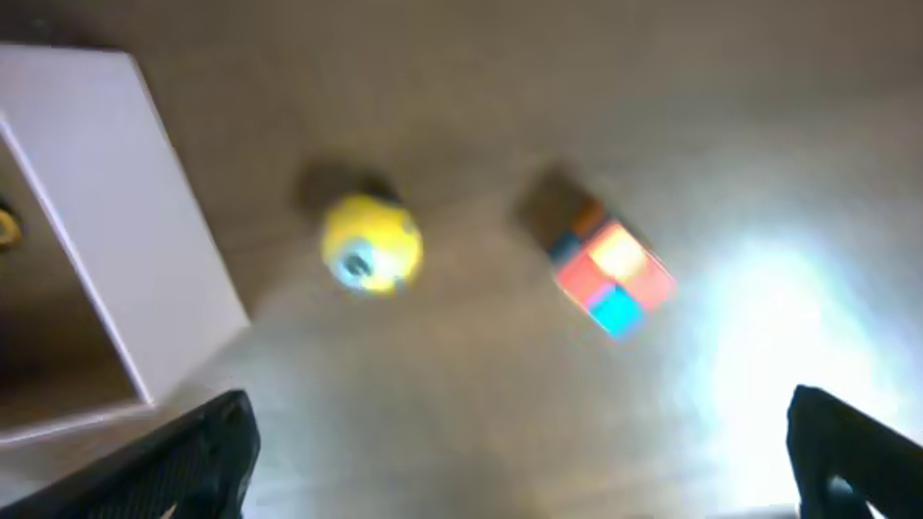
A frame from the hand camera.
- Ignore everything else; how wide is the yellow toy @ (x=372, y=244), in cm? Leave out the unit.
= 5.7
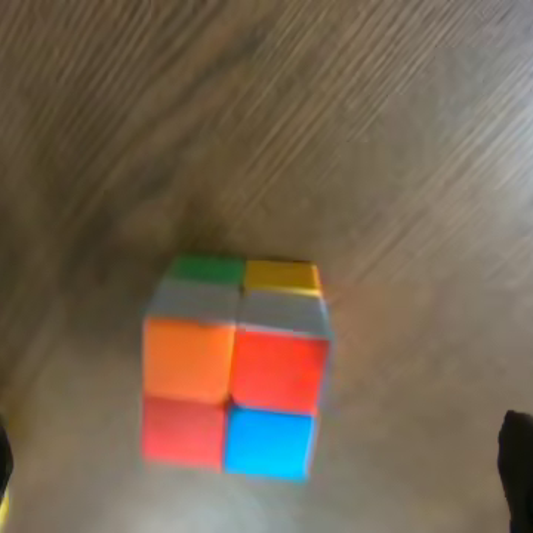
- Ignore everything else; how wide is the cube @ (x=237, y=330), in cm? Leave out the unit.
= 4.8
